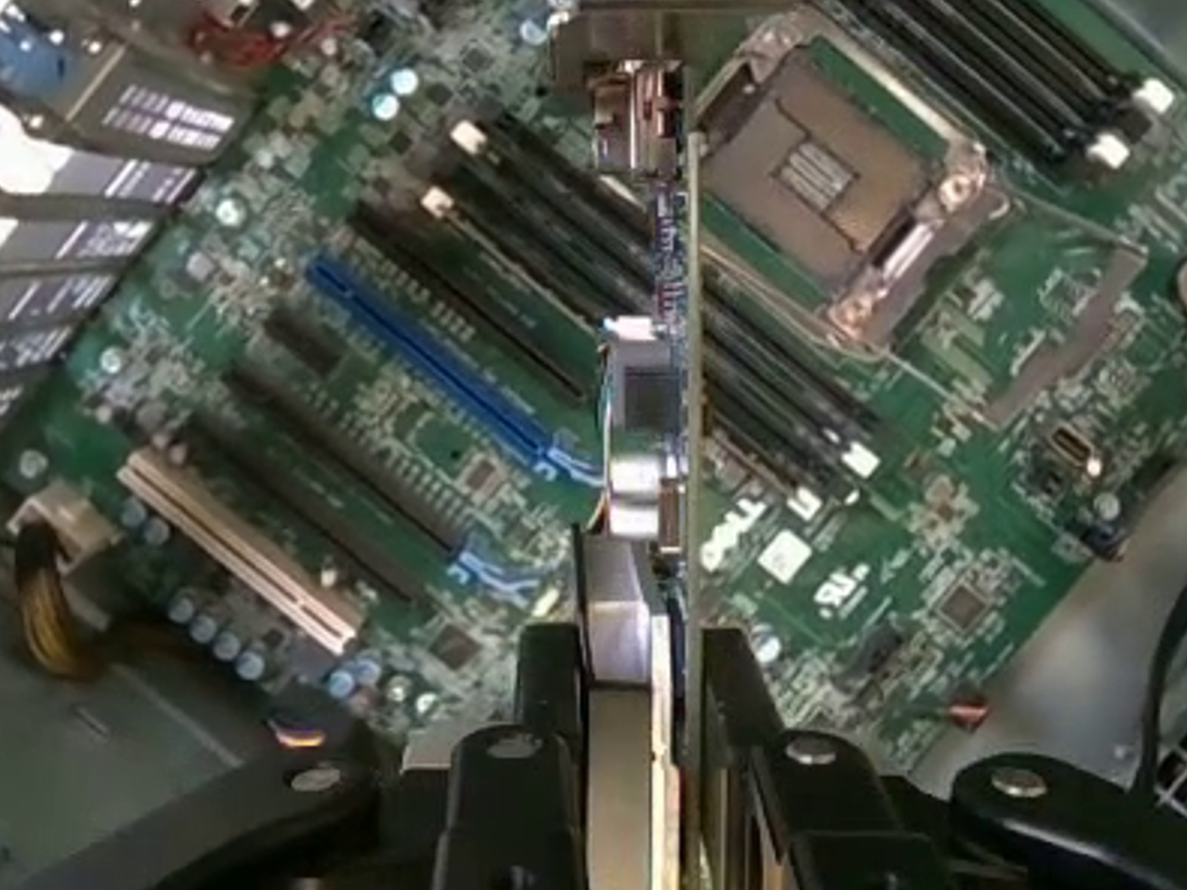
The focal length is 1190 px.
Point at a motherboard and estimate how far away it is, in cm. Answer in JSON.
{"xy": [1005, 266], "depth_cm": 35.5}
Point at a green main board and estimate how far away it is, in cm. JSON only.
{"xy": [951, 551], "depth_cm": 36.0}
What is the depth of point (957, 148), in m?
0.351
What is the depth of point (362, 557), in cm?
36.3
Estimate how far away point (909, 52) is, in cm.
35.0
